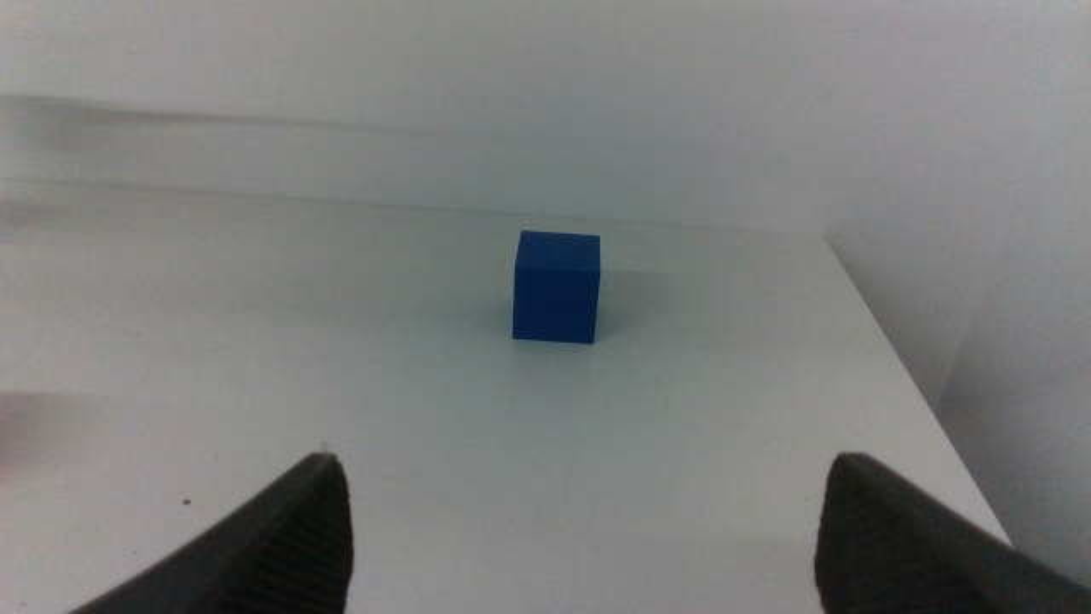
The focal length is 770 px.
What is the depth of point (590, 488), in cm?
36.5
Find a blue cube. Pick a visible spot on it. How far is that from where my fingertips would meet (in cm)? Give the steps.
Where the fingertips would meet: pixel (582, 518), depth: about 11.9 cm
Blue cube: pixel (556, 285), depth: about 45.6 cm
Ahead = object depth - fingertip depth = 45.6 - 11.9 = 33.7 cm
Right of the fingertips: about 0.6 cm
Down from the fingertips: about -4.7 cm
Total distance = sqrt(ahead^2 + right^2 + down^2) = sqrt(33.7^2 + 0.6^2 + (-4.7)^2) = 34.0 cm
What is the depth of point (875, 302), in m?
0.683
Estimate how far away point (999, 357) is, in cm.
63.9
